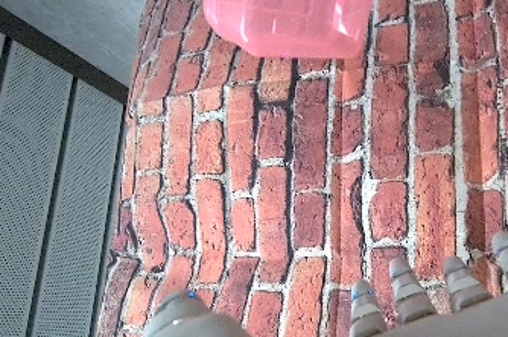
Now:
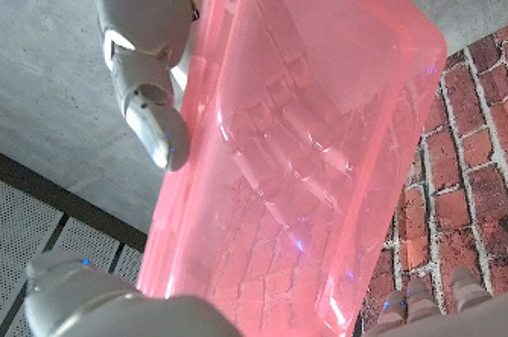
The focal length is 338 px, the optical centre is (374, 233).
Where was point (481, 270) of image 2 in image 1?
[408, 109]
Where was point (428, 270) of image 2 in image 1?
[360, 104]
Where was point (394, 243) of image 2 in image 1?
[330, 73]
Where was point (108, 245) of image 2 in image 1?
out of view
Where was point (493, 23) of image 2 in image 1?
out of view
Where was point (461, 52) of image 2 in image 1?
out of view
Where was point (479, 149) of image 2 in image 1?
out of view
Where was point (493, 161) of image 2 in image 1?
out of view
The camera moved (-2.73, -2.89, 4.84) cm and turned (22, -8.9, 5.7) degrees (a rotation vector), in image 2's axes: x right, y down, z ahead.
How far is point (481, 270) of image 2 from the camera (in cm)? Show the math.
Same point in image 1: (408, 109)
Lens distortion: small, but non-square pixels can throw off triangulation
Depth by eye ~ 50.4 cm
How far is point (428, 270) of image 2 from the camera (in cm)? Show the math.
Same point in image 1: (360, 104)
Lens distortion: small, but non-square pixels can throw off triangulation
Depth by eye ~ 53.8 cm
